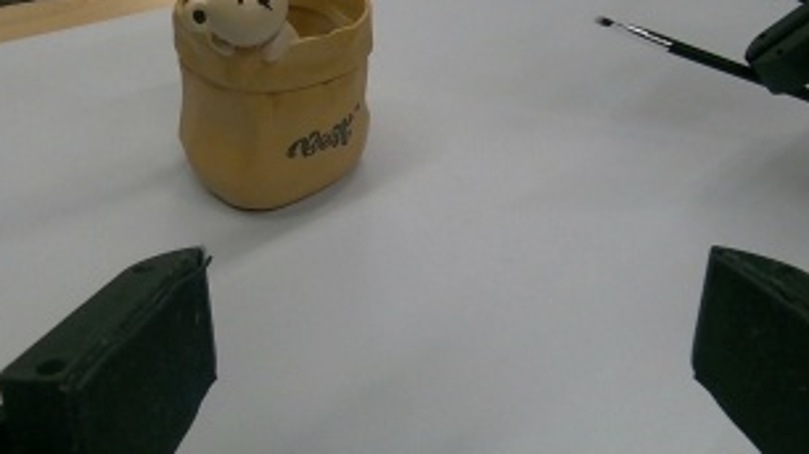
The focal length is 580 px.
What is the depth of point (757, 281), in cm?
8.0
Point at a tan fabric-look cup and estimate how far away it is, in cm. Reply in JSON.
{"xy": [276, 117], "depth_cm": 22.2}
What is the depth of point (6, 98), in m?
0.295
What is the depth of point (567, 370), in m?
0.212
